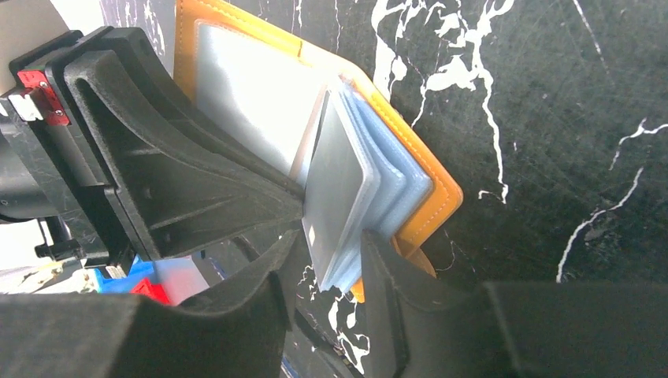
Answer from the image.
How far is the spot at pixel (32, 29) from the spot at pixel (426, 63) in millimeters? Number only.
Answer: 149
i need the depth for the spot at pixel (224, 57)
Give it in millimeters. Number only.
Answer: 160
From the camera's point of view, is the spot at pixel (425, 131) or the spot at pixel (554, 303) farther away?
Answer: spot at pixel (425, 131)
Quick check: how far is the spot at pixel (492, 100) from the spot at pixel (425, 131) in millimeters? Number only.
Answer: 29
Is it the spot at pixel (576, 181) or the spot at pixel (426, 63) that's farther from the camera?
Answer: spot at pixel (426, 63)
Estimate the distance between the camera and the spot at pixel (32, 29). Give it in millimeters. Number only.
Answer: 128
what is distance between the spot at pixel (576, 181) and the spot at pixel (224, 57)
Give it in millimeters. Number only.
Answer: 150
Quick one: depth of the spot at pixel (492, 100) in millimeters? Number only.
Answer: 111
